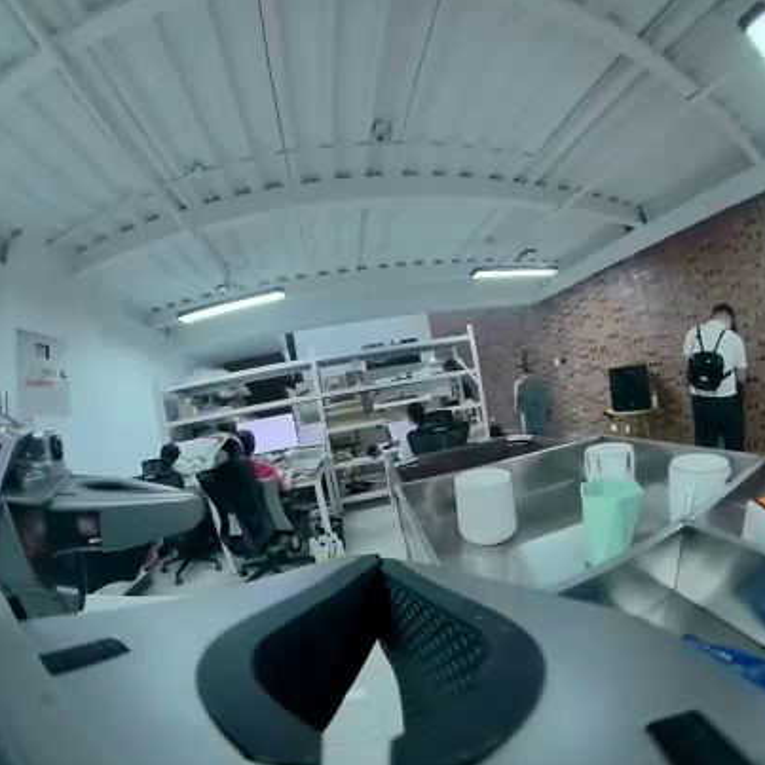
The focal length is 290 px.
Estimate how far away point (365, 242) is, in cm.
263.1
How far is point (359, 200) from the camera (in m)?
1.76
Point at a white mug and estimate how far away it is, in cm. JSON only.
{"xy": [486, 503], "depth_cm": 36.6}
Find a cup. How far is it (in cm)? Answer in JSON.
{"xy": [608, 517], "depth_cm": 24.7}
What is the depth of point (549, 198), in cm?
189.8
